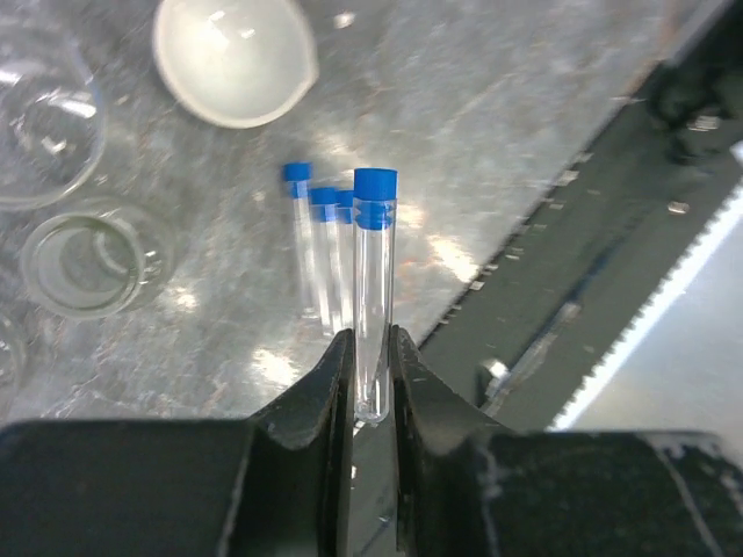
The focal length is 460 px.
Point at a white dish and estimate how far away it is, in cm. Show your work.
Location: (236, 60)
Edge pixels: (157, 64), (317, 64)
Apparent span = 317 - 157 = 160 px
Physical span ≈ 6.7 cm
Depth = focal length * physical span / apparent span = 460 * 6.7 / 160 = 19.3 cm
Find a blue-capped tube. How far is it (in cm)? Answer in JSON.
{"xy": [375, 185], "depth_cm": 12.6}
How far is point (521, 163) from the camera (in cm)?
26.9
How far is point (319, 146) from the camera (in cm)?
23.5
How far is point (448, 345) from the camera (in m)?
0.28
